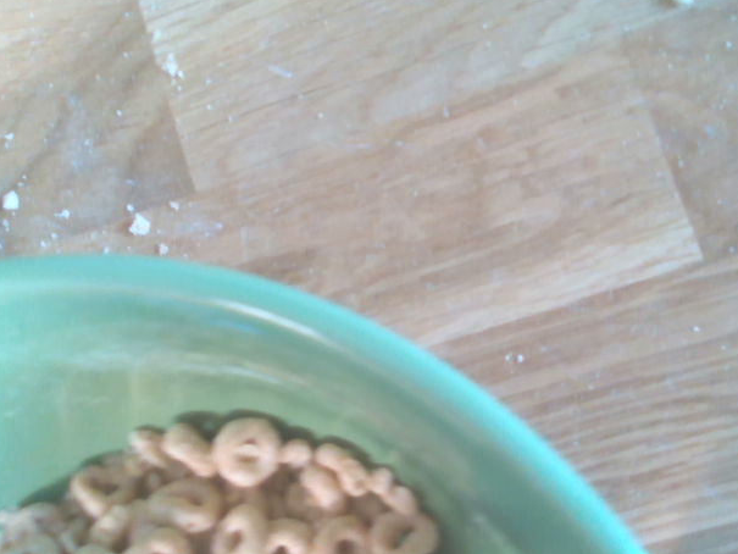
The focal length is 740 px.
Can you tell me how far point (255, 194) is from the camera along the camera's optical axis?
0.519 feet

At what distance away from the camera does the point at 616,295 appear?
14.6 centimetres

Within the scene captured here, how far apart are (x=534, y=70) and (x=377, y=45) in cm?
3.3

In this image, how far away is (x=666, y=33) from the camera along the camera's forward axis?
146mm

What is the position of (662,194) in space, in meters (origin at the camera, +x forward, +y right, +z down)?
(0.145, 0.057, -0.016)

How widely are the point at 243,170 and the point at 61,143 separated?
0.140ft

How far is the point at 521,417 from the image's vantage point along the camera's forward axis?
14.7 cm

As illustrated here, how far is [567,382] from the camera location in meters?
0.146

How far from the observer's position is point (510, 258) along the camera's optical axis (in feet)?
0.489

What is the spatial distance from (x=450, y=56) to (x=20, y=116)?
97mm

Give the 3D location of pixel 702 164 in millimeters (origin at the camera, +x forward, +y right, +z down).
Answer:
(144, 64, -22)

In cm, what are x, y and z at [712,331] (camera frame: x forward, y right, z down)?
(14.3, 6.6, 1.0)

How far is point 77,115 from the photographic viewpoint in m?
0.166

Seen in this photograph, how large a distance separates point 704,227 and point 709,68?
0.031 metres

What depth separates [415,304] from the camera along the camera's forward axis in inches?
5.96

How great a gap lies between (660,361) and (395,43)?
83 mm

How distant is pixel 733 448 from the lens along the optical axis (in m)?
0.141

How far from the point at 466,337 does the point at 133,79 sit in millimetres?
92
